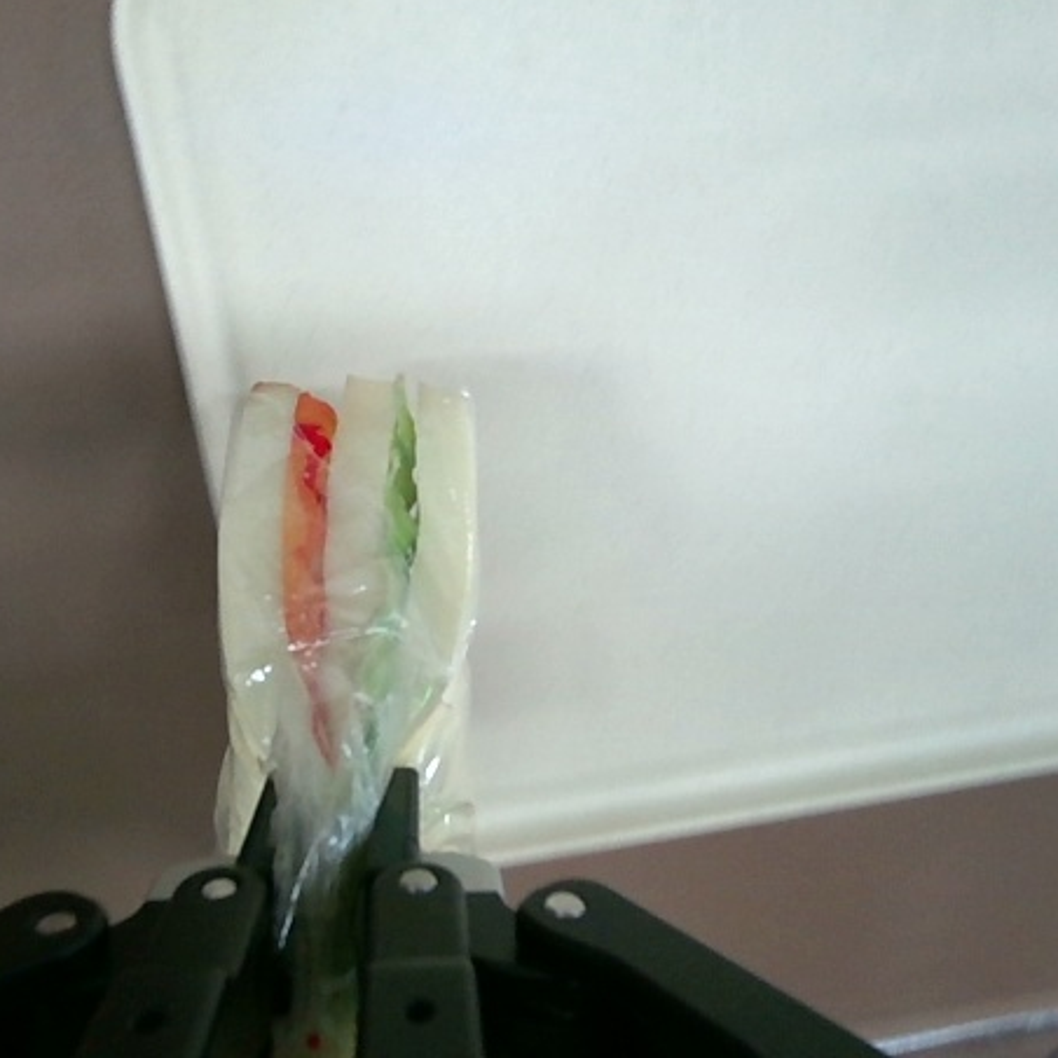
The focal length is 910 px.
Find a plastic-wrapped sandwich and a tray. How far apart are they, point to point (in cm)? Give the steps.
Plastic-wrapped sandwich: at (349, 506), depth ≈ 15.3 cm
Tray: at (801, 256), depth ≈ 24.4 cm
Offset in the image plane ≈ 12.9 cm
Depth offset = 24.4 − 15.3 = 9.1 cm
Distance = √(offset in the image plane² + depth offset²) = √(12.9² + 9.1²) = 15.8 cm
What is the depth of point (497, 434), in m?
0.25
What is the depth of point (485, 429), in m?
0.25
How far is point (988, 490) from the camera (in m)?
0.27
